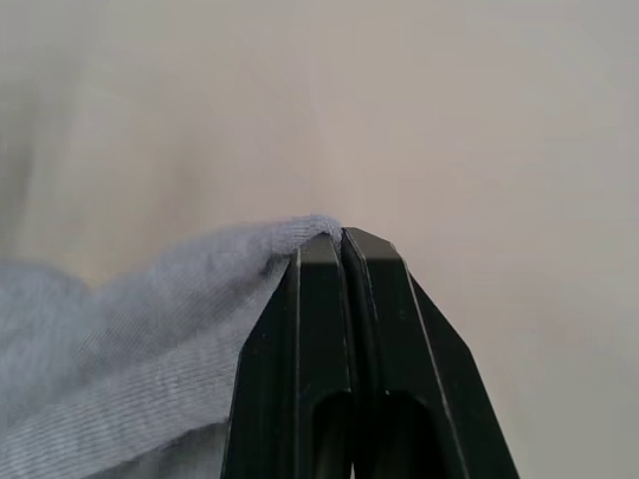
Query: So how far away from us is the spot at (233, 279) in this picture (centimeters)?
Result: About 10 centimeters from the camera.
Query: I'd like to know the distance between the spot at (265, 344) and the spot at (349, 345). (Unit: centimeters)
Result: It's about 1 centimeter.
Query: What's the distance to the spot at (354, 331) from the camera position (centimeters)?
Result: I'd say 7 centimeters.
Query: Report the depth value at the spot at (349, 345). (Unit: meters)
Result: Looks like 0.06 meters.
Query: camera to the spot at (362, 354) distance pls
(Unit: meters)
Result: It's about 0.06 meters away.
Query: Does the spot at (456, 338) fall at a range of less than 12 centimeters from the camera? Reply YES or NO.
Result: YES
